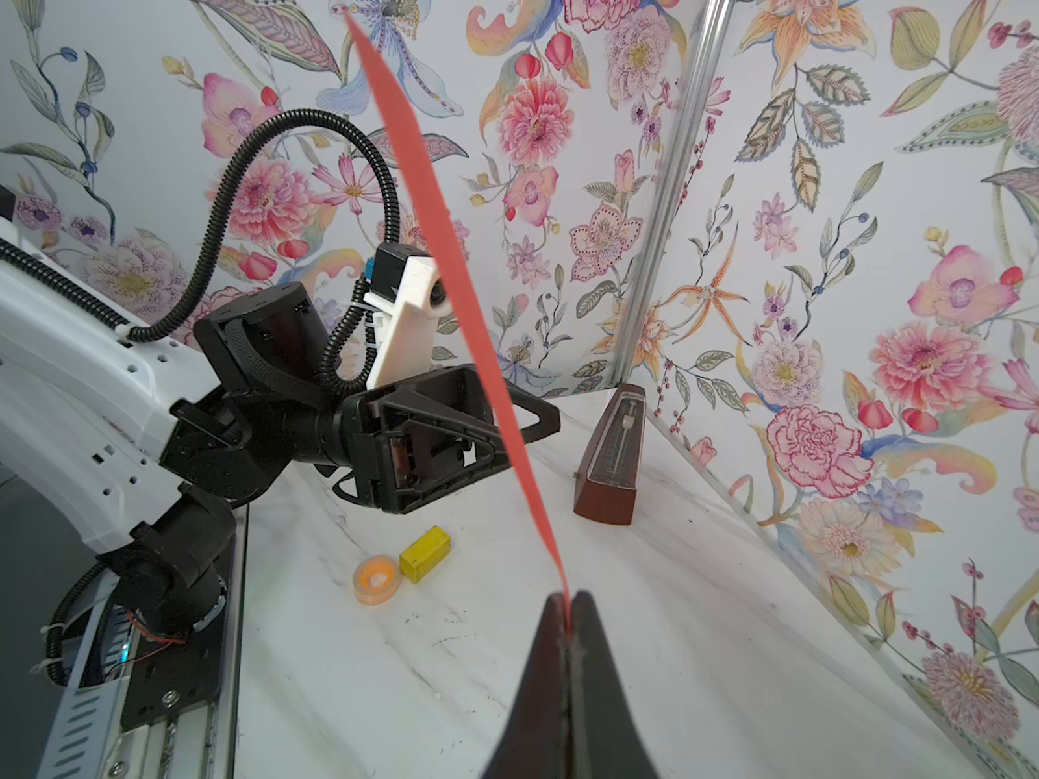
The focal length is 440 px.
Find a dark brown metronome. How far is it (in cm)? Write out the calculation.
Location: (604, 493)
Edges: (601, 521), (618, 387)
Span in the image = sqrt((618 - 601)^2 + (521 - 387)^2) = 135 px
Physical span ≈ 19.7 cm
Depth = focal length * physical span / span in the image = 440 * 19.7 / 135 = 64.2 cm
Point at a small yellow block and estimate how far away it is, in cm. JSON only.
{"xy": [423, 556], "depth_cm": 54.5}
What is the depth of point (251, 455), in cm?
29.7
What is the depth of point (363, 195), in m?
0.640
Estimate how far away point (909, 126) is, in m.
0.537
